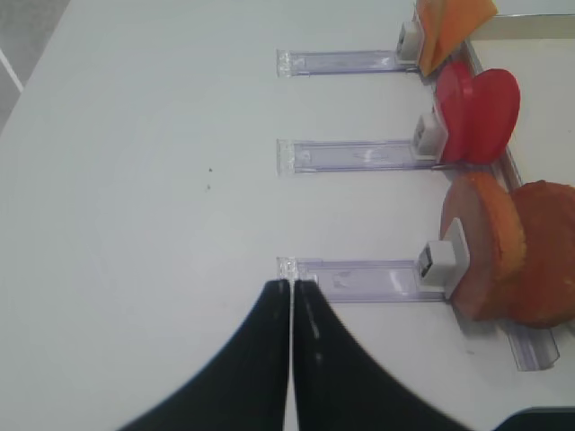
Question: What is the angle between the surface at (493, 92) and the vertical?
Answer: 54°

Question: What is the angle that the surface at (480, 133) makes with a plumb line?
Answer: 29°

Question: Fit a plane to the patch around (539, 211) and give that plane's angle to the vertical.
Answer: 23°

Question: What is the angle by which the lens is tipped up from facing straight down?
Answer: 34°

